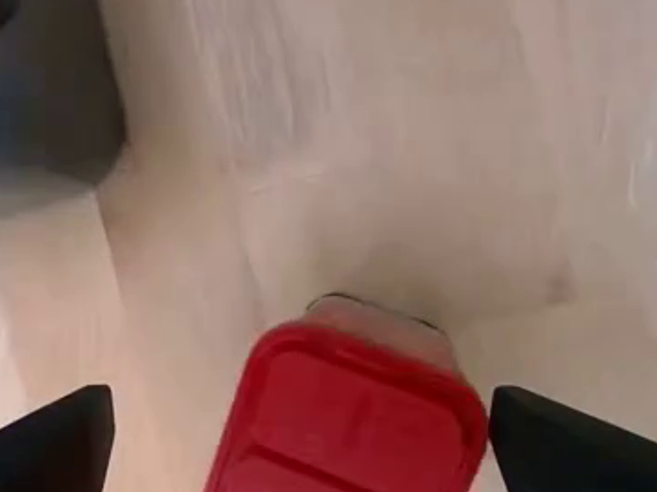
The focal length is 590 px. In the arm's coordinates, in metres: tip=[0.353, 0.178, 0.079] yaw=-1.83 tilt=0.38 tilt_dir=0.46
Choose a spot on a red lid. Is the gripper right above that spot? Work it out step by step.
Red lid: pixel (351, 451)
Where the gripper would land: (308, 414)
Gap right in the picture ≈ 0.008 m
Gap up in the picture ≈ -0.007 m
Picture right, in the arm's axes = (cos(yaw), sin(yaw)) = (cos(-1.83), sin(-1.83)) = (-0.256, -0.967)
Picture up, in the arm's axes = (-sin(yaw), cos(yaw)) = (0.967, -0.256)
Move = gap right × picture right + gap up × picture up = 0.008 × (-0.256, -0.967) + (-0.007) × (0.967, -0.256) = (-0.009, -0.006) m
Target = tip + move = (0.353, 0.178) + (-0.009, -0.006) = (0.344, 0.172) m
Distance to move = √((-0.009)² + (-0.006)²) = 0.011 m
Lined up (within 0.02 m)? 0.011 < 0.02, so yes
